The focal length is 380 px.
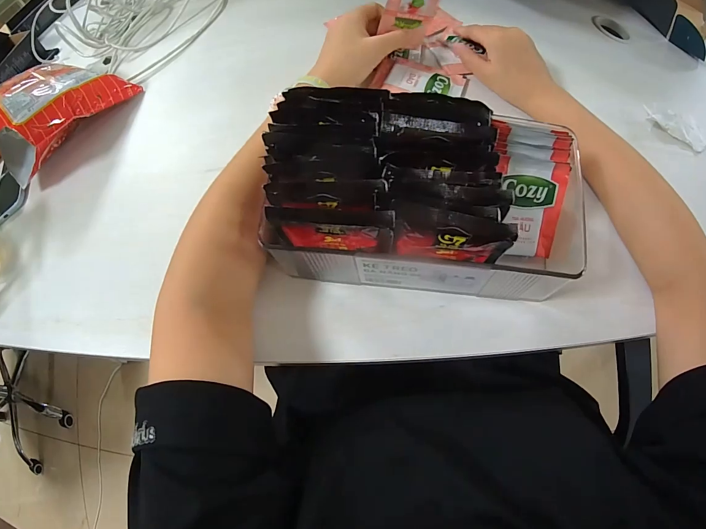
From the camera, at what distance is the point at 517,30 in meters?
0.284

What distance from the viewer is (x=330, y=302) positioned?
277 mm

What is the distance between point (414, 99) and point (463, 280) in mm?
119

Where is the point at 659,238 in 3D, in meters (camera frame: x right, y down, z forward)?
(0.243, -0.025, 0.226)

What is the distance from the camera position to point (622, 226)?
259 mm

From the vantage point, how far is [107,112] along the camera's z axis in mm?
389

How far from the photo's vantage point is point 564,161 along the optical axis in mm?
225

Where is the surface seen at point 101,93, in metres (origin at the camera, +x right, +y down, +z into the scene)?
(-0.311, -0.214, 0.352)

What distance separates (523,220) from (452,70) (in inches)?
7.77

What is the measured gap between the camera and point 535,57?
0.947 feet

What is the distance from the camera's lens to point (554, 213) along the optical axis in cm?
24.8

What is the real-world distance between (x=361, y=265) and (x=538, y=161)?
0.469 ft

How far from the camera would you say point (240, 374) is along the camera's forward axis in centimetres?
22.1

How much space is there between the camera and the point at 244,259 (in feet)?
0.790

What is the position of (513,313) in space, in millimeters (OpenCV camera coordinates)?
(119, 36, 261)
